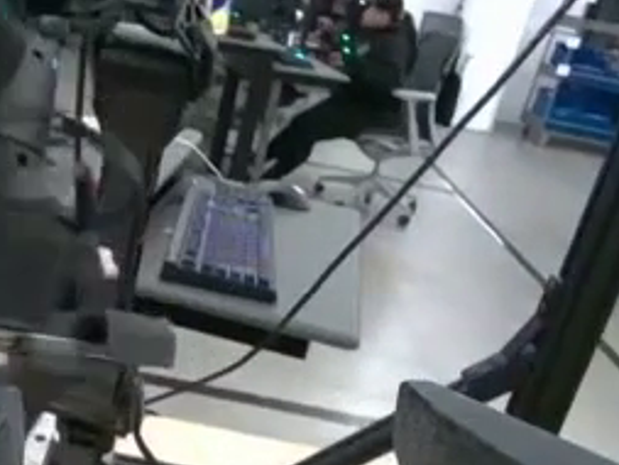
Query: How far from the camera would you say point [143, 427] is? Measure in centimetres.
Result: I'd estimate 80.4 cm.
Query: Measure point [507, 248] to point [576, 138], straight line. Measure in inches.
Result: 87.7 in or so.
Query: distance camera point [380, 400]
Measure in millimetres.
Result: 2752 mm.
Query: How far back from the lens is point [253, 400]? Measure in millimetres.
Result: Looks like 2505 mm.
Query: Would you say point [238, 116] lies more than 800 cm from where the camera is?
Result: no
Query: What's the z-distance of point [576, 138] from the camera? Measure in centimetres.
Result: The camera is 655.1 cm from point [576, 138].
